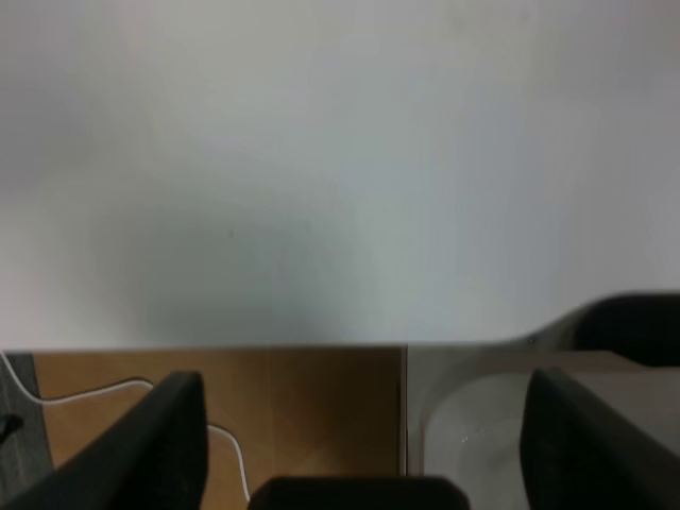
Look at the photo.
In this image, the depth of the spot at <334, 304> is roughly 11.7 inches.
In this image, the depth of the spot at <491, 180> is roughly 10.8 inches.
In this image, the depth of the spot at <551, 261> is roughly 11.2 inches.
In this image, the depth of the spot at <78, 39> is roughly 10.4 inches.
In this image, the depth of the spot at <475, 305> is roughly 11.5 inches.
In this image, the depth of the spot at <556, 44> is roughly 10.1 inches.
